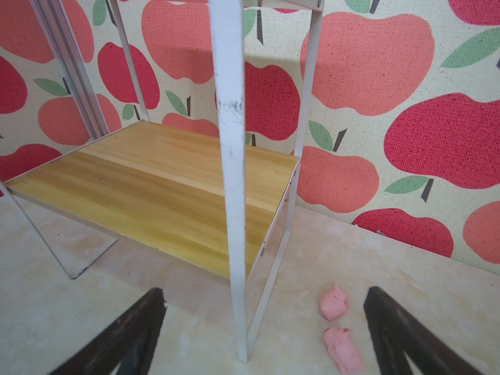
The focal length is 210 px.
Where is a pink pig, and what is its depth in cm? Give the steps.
Pixel: (343, 352)
Opposite edges: (330, 355), (354, 345)
Apparent size = √((354 - 330)² + (355 - 345)²) = 26 px
Actual size ≈ 3.2 cm
Distance = focal length × actual size / apparent size = 210 × 3.2 / 26 = 25.8 cm
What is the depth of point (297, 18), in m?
0.330
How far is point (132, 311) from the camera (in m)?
0.075
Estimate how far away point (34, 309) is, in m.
0.283
